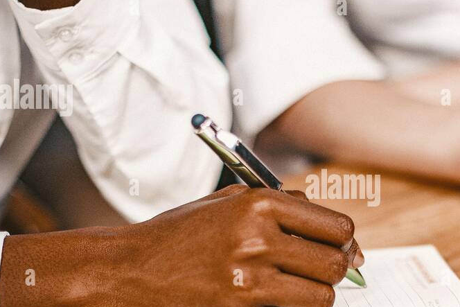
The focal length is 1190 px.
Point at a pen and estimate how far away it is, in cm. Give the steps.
Location: (244, 165)
Edge pixels: (195, 113), (366, 285)
Size in the image = √((366 - 195)² + (285 - 113)²) = 243 px
Real size ≈ 12.0 cm
Distance from the camera = focal length · real size / size in the image = 1190 · 12.0 / 243 = 58.8 cm
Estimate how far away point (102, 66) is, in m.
0.690
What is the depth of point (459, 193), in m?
0.758
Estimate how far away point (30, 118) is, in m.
0.733
